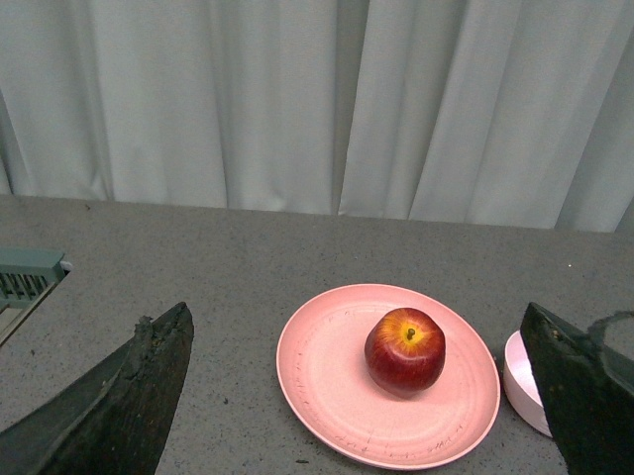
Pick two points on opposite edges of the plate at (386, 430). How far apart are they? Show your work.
Real size ≈ 22.2 cm
Opposite edges: (281, 334), (494, 419)
Size in pixels = √((494 - 281)² + (419 - 334)²) = 229 px
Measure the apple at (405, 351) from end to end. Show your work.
Real size ≈ 8.2 cm
Opposite edges: (375, 382), (435, 322)
Size in pixels = √((435 - 375)² + (382 - 322)²) = 85 px
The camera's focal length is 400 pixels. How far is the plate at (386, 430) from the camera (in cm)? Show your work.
Depth = focal length × real size / size in pixels = 400 × 22.2 / 229 = 38.8 cm
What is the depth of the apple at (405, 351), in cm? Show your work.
Depth = focal length × real size / size in pixels = 400 × 8.2 / 85 = 38.6 cm
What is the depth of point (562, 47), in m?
0.552
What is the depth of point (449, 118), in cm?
59.7
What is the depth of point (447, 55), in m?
0.570
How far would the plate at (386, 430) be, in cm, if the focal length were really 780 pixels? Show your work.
Depth = focal length × real size / size in pixels = 780 × 22.2 / 229 = 75.6 cm
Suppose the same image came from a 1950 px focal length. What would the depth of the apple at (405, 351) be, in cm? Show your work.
Depth = focal length × real size / size in pixels = 1950 × 8.2 / 85 = 188.1 cm
